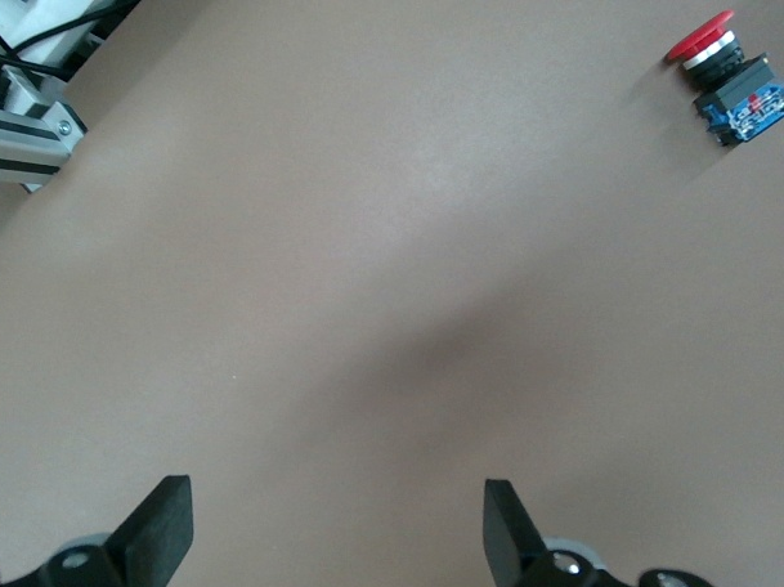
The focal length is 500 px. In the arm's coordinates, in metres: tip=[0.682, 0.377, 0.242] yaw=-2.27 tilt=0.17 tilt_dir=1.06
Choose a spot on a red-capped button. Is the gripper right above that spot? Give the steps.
Red-capped button: pixel (713, 28)
Going straight down, the gripper lands at: (409, 340)
Gap right in the picture ≈ 0.193 m
Gap up in the picture ≈ 0.209 m
Picture right, in the arm's axes = (cos(yaw), sin(yaw)) = (cos(-2.27), sin(-2.27)) = (-0.644, -0.765)
Picture up, in the arm's axes = (-sin(yaw), cos(yaw)) = (0.765, -0.644)
Move = gap right × picture right + gap up × picture up = 0.193 × (-0.644, -0.765) + 0.209 × (0.765, -0.644) = (0.036, -0.282) m
New position = tip + move = (0.682, 0.377) + (0.036, -0.282) = (0.718, 0.095) m
Distance to move = √(0.036² + (-0.282)²) = 0.284 m
Lined up (within 0.02 m)? 0.284 ≥ 0.02, so no
